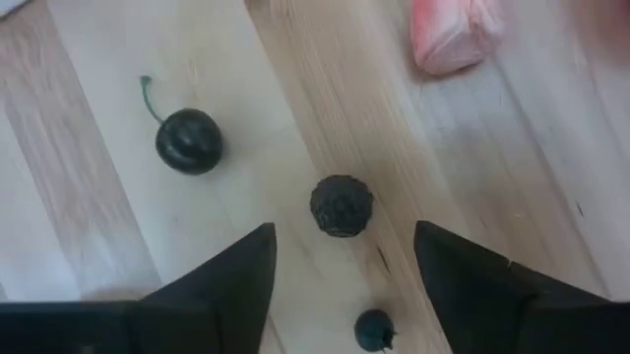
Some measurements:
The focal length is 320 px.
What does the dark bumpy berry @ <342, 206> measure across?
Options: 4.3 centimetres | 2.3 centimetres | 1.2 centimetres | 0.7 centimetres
2.3 centimetres
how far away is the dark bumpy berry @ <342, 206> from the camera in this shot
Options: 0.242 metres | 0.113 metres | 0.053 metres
0.113 metres
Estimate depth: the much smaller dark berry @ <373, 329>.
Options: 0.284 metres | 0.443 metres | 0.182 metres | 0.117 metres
0.117 metres
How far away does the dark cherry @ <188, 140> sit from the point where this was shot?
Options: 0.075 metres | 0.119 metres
0.119 metres
